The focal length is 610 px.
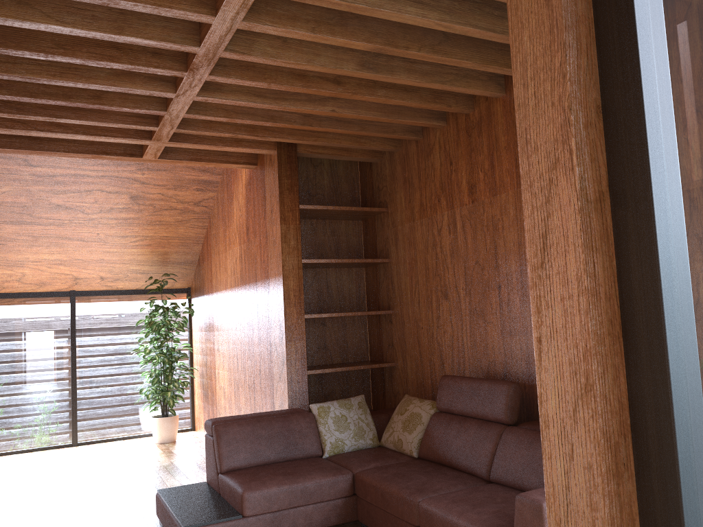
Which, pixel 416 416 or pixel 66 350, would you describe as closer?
pixel 416 416

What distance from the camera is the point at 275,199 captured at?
419 cm

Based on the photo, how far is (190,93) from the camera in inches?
121

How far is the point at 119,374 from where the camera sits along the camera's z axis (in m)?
6.36

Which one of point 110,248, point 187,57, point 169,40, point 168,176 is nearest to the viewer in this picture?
point 169,40

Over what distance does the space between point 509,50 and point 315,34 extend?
104 cm

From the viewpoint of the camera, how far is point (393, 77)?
3015mm

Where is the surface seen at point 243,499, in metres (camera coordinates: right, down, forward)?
(-0.58, 1.14, 2.99)

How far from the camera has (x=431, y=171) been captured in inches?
157

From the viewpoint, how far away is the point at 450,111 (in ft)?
11.7

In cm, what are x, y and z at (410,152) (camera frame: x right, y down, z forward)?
(34, -79, 421)

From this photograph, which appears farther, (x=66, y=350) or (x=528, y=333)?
(x=66, y=350)

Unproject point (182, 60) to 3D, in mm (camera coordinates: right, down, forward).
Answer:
(-828, -957, 2823)

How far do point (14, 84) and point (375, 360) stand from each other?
297 centimetres

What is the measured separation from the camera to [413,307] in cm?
420

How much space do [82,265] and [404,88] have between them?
13.3ft

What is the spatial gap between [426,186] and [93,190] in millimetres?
2964

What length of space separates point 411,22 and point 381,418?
2.52 meters

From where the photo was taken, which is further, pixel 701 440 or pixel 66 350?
pixel 66 350

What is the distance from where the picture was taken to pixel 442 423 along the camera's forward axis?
3374 millimetres

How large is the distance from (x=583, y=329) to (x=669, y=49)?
350 millimetres

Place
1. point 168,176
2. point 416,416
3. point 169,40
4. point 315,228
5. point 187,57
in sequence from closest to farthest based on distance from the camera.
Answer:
1. point 169,40
2. point 187,57
3. point 416,416
4. point 315,228
5. point 168,176

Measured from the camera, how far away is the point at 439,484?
113 inches
